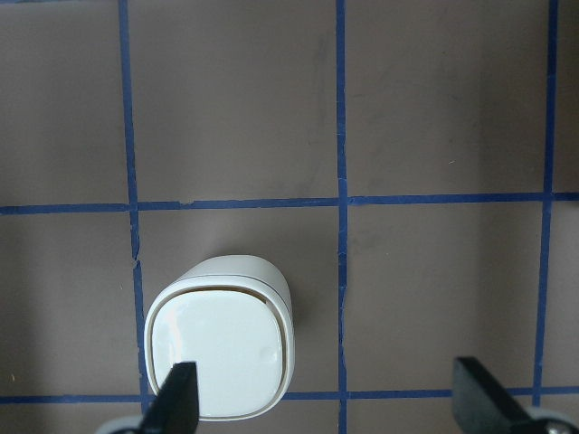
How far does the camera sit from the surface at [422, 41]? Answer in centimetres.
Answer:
45.7 centimetres
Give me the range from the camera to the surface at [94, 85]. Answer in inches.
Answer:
18.3 inches
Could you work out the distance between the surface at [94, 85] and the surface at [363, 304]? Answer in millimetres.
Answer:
395 millimetres
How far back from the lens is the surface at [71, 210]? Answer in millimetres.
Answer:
484 millimetres
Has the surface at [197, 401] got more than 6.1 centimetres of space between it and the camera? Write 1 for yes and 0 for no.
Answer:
1
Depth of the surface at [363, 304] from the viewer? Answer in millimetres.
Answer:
495 millimetres
